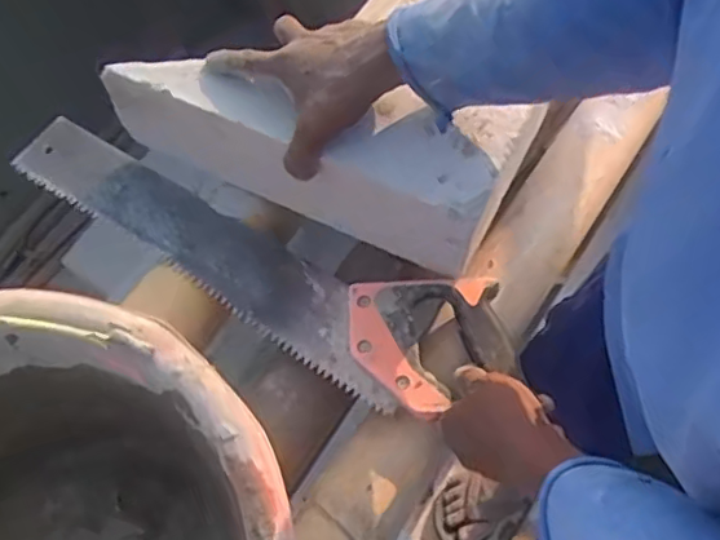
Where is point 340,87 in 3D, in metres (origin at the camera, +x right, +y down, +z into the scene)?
(-0.013, -0.127, 0.511)

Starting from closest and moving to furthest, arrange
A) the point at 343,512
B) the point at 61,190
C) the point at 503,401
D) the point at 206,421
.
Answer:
the point at 206,421 → the point at 503,401 → the point at 343,512 → the point at 61,190

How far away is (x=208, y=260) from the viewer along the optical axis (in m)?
0.63

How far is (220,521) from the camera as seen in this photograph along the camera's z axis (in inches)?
20.71

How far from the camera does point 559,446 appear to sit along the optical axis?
0.47m

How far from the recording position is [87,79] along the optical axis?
1072 millimetres

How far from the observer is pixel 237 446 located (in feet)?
1.25

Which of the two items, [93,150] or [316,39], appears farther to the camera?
[93,150]

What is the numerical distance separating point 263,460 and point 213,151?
1.133 ft

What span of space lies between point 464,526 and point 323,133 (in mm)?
782

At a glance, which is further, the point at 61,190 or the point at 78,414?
the point at 61,190

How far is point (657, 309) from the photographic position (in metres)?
0.32

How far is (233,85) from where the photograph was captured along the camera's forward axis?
1.922ft

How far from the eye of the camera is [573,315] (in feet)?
1.98

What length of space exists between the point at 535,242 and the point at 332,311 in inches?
7.27

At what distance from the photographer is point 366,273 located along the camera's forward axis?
642mm

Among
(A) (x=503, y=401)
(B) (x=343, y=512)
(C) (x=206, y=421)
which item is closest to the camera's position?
(C) (x=206, y=421)

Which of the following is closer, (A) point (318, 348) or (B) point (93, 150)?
(A) point (318, 348)

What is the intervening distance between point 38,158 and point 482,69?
442 mm

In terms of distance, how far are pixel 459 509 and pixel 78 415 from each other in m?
0.72

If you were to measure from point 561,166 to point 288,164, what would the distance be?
0.27 meters

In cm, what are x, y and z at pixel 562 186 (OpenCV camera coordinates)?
(18.3, -7.5, 66.1)

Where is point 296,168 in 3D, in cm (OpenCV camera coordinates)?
(-4.7, -7.6, 55.1)
